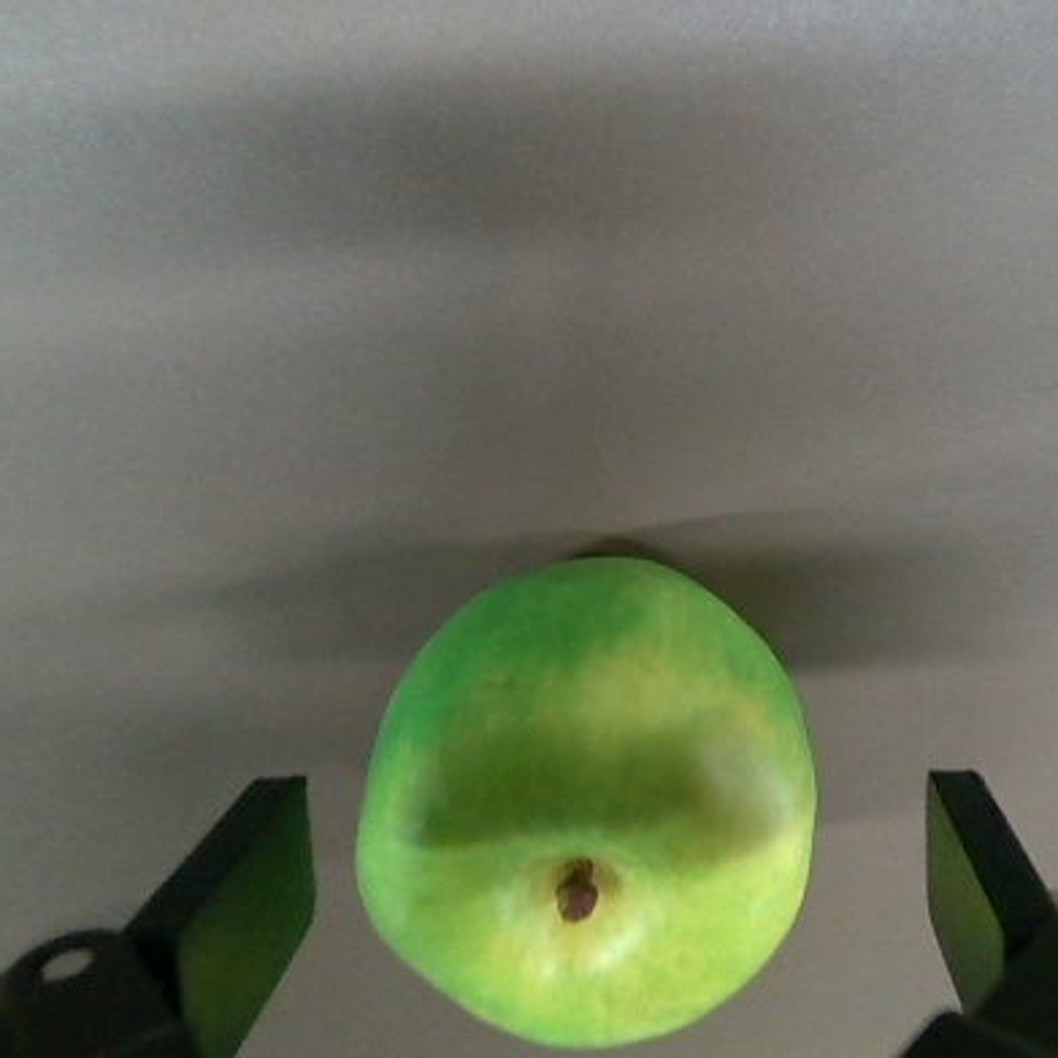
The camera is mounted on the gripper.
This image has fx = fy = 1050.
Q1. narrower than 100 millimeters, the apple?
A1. Yes

